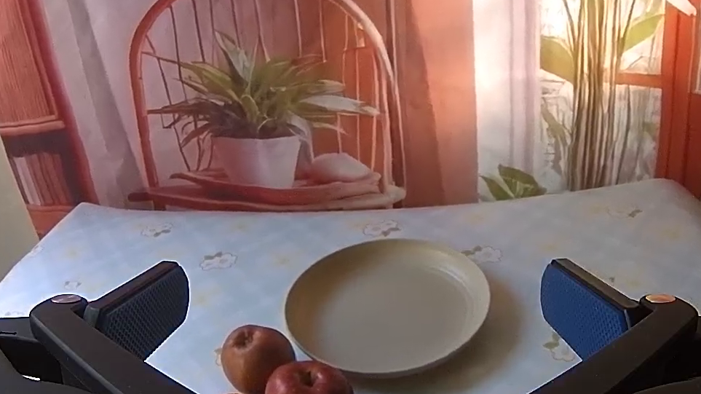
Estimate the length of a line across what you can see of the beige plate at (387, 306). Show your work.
Physical span ≈ 19.2 cm
Edge pixels: (284, 308), (488, 308)
Apparent span = 488 - 284 = 204 px
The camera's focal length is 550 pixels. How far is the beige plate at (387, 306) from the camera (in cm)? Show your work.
Depth = focal length · physical span / apparent span = 550 · 19.2 / 204 = 51.8 cm
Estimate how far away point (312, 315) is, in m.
0.511
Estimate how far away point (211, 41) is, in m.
0.743
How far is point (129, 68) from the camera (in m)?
0.775
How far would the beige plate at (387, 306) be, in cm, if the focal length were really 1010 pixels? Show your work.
Depth = focal length · physical span / apparent span = 1010 · 19.2 / 204 = 95.1 cm
